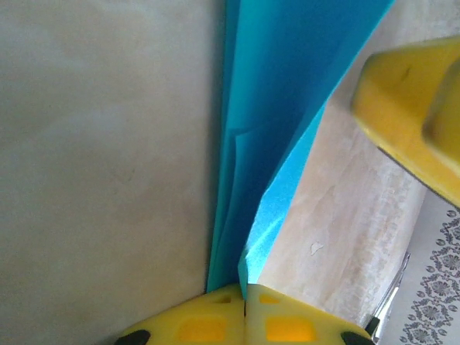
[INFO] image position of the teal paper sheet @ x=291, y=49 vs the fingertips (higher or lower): higher
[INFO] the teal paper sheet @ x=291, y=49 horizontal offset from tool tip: right: 0.4 inches
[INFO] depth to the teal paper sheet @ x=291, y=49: 2.6 inches
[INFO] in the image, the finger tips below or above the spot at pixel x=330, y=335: above
